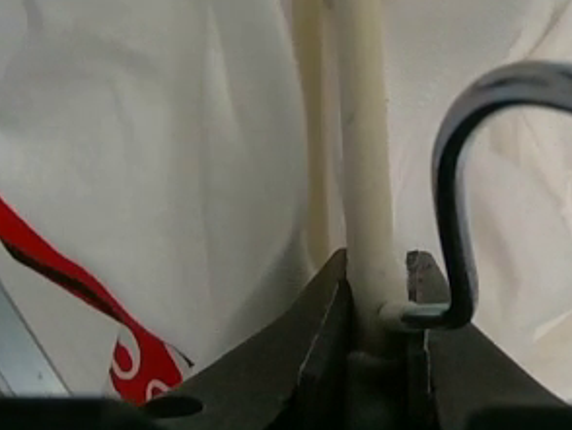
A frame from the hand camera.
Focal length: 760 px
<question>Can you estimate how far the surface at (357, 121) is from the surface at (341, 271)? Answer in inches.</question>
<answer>Just about 1.0 in.</answer>
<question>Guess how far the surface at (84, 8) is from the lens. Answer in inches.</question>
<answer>About 7.3 in from the camera.</answer>
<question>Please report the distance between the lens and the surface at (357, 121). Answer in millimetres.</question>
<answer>118 mm or so.</answer>
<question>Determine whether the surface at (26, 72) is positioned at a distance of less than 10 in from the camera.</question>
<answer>Yep</answer>
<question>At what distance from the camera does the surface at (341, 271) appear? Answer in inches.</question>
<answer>Maybe 5.1 in.</answer>
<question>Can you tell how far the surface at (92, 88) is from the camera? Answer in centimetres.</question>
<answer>About 19.0 cm from the camera.</answer>
